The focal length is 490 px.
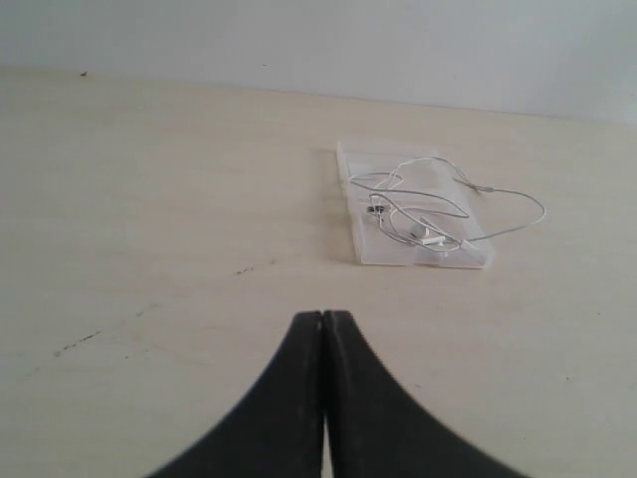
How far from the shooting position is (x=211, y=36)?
2.018 ft

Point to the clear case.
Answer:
(383, 254)

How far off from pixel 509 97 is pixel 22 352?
2.069ft

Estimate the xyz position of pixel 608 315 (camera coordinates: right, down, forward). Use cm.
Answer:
(22.6, 7.6, 38.3)

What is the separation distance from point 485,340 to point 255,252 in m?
0.18

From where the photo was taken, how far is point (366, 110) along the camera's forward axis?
64.6 cm

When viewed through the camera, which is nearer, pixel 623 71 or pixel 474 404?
pixel 474 404

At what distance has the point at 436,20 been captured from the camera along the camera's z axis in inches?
23.96

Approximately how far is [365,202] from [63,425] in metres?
0.30

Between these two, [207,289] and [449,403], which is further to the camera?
[207,289]

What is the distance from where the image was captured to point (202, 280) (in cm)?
36.4

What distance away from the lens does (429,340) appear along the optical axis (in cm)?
34.2

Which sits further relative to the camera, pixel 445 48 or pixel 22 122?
pixel 445 48

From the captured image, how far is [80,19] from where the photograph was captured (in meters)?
0.60

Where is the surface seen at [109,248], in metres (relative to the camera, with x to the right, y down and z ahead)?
(-0.160, 0.024, 0.381)

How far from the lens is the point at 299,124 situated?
58.9 cm

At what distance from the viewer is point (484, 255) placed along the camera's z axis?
42.4cm

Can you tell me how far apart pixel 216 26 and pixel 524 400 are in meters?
0.52
